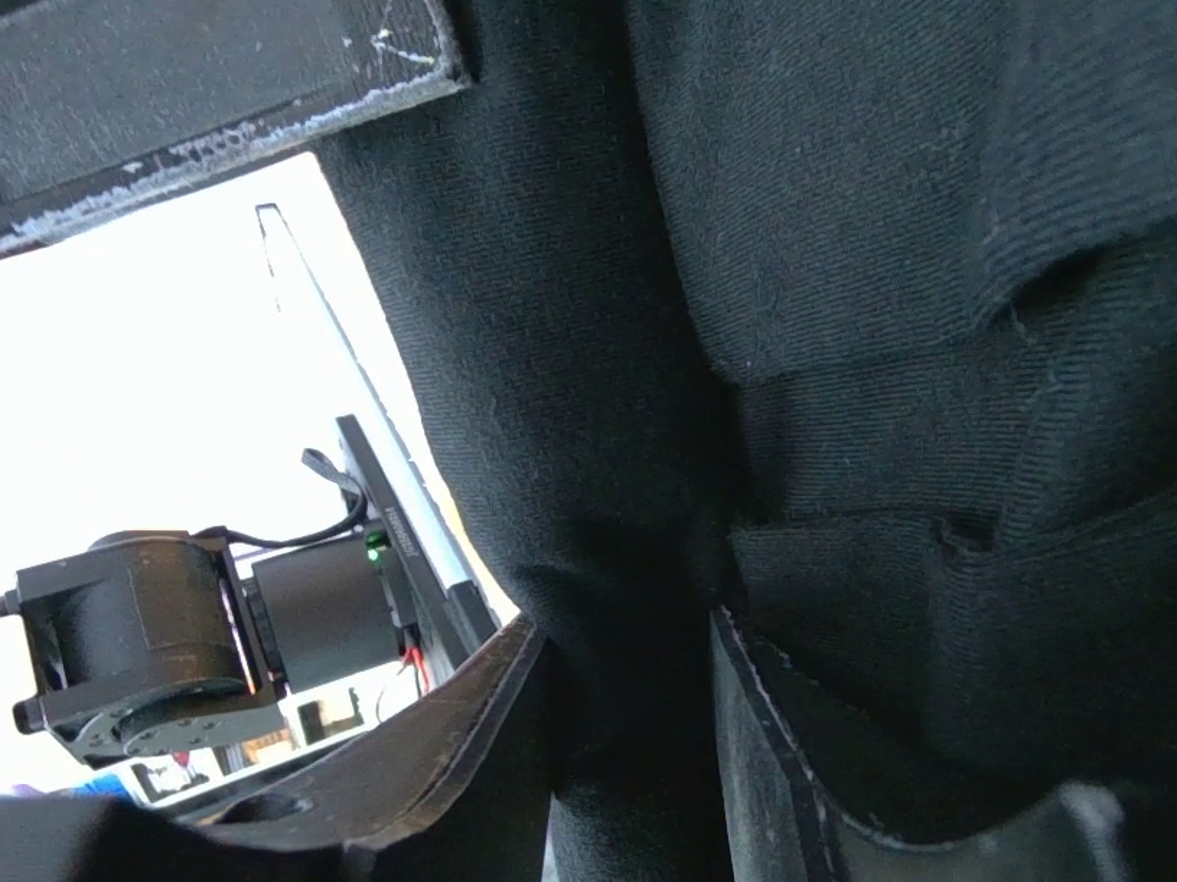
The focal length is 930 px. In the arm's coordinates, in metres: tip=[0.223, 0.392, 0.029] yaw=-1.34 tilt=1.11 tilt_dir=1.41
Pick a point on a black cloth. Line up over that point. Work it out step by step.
Black cloth: at (990, 329)
Going straight down, the gripper lands at: (644, 622)
Error right in the image ~ 0.047 m
Error up in the image ~ 0.061 m
Image right, in the arm's axes = (cos(yaw), sin(yaw)) = (cos(-1.34), sin(-1.34)) = (0.229, -0.973)
Image up, in the arm's axes = (-sin(yaw), cos(yaw)) = (0.973, 0.229)
Move = error right * image right + error up * image up = 0.047 * (0.229, -0.973) + 0.061 * (0.973, 0.229) = (0.070, -0.032) m
Target = tip + move = (0.223, 0.392) + (0.070, -0.032) = (0.293, 0.360) m
Distance to move = sqrt(0.070**2 + (-0.032)**2) = 0.077 m
Lined up before the move (within 0.02 m)? 0.077 >= 0.02, so no
